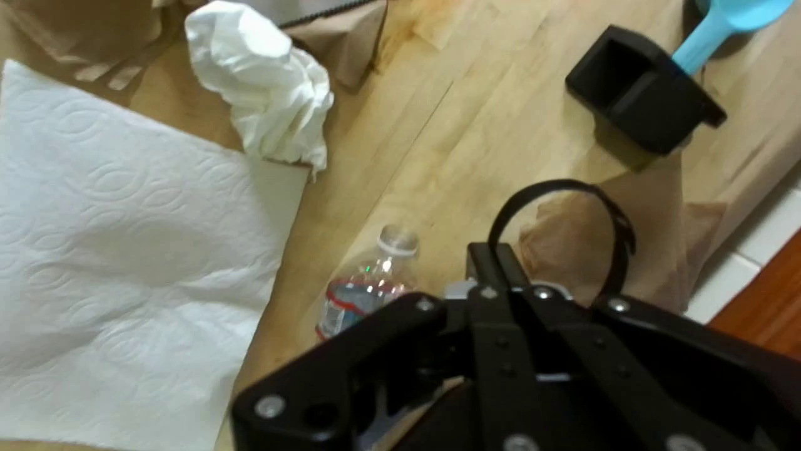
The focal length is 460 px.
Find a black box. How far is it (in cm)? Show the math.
Pixel: (651, 94)
Edge pixels: (589, 48), (691, 133)
Span in the image = √((691 − 589)² + (133 − 48)²) = 133 px
True span ≈ 8.9 cm
Distance from the camera = focal length × true span ÷ span in the image = 460 × 8.9 ÷ 133 = 30.8 cm
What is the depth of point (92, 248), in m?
0.286
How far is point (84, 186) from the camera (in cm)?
26.5
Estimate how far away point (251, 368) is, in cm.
36.7
